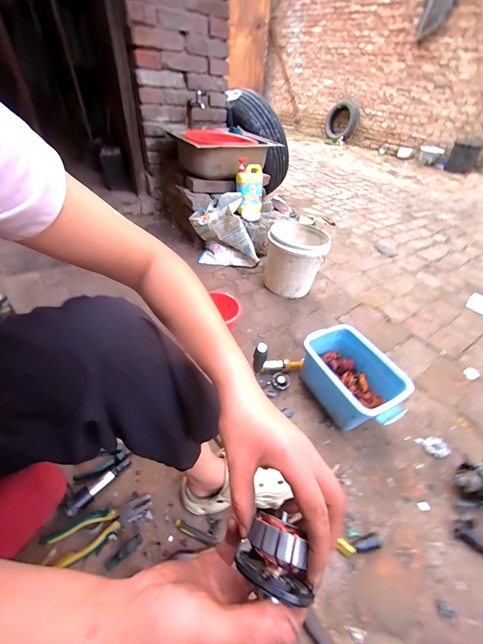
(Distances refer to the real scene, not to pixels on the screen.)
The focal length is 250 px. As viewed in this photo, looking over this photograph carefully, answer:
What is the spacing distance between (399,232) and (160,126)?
164.2cm

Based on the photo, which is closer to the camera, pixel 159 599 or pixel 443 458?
pixel 159 599

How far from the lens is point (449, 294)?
4.340 feet

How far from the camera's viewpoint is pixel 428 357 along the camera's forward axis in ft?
3.117

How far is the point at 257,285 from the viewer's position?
119.7 centimetres

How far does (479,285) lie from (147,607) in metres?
1.853

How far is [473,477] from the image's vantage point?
58.2 cm

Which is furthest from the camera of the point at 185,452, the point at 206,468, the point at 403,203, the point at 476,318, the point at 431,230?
the point at 403,203

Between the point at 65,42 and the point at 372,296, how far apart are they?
8.186 feet

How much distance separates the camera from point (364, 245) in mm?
1655

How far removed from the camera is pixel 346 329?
31.25 inches

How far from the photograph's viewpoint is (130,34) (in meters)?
1.031

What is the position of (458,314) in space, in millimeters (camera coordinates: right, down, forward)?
(1015, -37, 1177)

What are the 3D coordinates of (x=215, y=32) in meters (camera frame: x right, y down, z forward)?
(-0.115, -1.284, 1.115)

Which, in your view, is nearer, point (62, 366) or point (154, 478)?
point (62, 366)

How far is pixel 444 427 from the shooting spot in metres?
0.746

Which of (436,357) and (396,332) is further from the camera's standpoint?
(396,332)

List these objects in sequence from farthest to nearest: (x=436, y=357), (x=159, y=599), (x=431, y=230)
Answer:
(x=431, y=230) → (x=436, y=357) → (x=159, y=599)

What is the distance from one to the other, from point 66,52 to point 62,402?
100.65 inches

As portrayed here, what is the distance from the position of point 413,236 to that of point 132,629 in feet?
7.157

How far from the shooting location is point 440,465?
652 millimetres

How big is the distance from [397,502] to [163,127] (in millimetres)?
1663

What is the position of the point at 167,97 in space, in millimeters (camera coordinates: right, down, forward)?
(-356, -1078, 1204)
